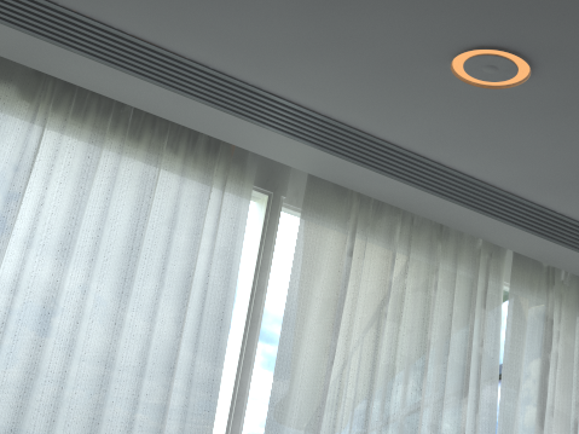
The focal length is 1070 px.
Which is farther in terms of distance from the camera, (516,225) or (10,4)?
(516,225)

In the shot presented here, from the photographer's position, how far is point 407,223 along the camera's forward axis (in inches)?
179

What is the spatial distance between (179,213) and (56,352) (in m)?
0.69

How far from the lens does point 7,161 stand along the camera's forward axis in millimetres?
3807

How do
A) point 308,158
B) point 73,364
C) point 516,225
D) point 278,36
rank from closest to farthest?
point 278,36, point 73,364, point 308,158, point 516,225

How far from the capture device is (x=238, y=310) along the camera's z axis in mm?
4226

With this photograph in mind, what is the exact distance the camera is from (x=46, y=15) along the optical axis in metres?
3.38

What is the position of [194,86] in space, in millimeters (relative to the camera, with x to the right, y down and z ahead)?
(-323, -447, 3688)

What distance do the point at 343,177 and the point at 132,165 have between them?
0.82m

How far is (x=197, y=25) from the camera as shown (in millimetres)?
3298

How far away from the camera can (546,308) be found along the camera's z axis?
4798 mm

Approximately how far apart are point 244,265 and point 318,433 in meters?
0.72

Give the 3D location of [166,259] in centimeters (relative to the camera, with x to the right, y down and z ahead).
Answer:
(-44, 15, 398)

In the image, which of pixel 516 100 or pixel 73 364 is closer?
pixel 516 100

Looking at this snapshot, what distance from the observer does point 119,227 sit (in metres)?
3.96

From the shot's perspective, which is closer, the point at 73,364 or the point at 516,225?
the point at 73,364

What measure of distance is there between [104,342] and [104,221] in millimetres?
428

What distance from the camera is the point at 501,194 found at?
4.16 m

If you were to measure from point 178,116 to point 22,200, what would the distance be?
626mm

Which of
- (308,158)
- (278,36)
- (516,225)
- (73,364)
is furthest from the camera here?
(516,225)

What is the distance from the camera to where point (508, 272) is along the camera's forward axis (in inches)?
198

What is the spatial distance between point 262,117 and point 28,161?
0.81 meters

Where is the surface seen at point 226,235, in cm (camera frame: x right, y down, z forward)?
(-24, 7, 415)
